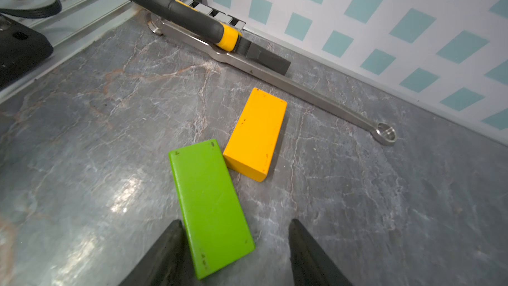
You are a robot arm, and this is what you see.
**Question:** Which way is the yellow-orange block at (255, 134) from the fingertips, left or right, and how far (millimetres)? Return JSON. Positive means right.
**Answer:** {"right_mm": 12}

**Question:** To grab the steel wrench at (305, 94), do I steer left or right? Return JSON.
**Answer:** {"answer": "right"}

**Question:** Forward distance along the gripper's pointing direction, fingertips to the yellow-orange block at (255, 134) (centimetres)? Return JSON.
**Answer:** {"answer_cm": 4.8}

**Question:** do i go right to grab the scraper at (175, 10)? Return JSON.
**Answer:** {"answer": false}

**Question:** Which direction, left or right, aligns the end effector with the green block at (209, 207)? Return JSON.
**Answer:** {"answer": "left"}

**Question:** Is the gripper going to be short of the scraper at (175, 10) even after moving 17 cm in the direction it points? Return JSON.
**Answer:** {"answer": false}

